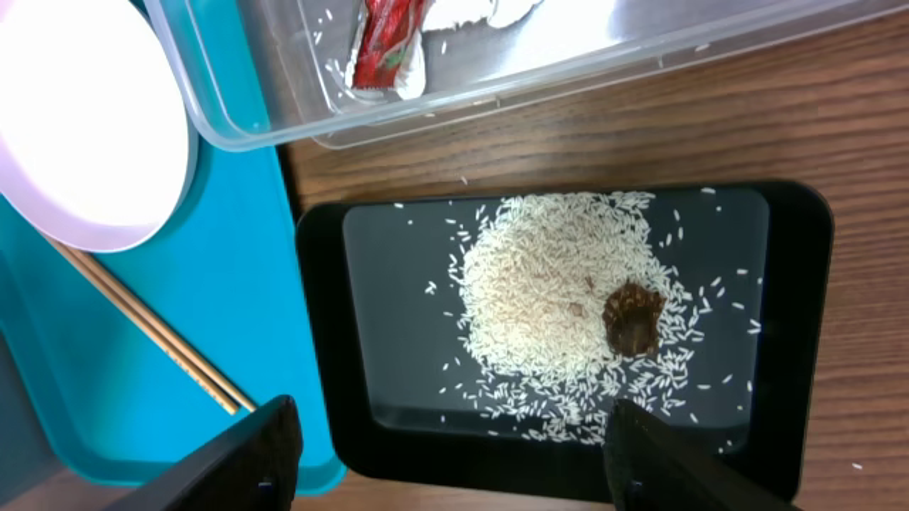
the black tray seen at (374, 247) left or right of hand - left
L/R of the teal tray seen at (128, 413) w.r.t. gripper - left
remaining stroke from fingertips to the black tray seen at (374, 247) - 20.2 cm
remaining end effector advance to the teal tray seen at (128, 413) - 23.3 cm
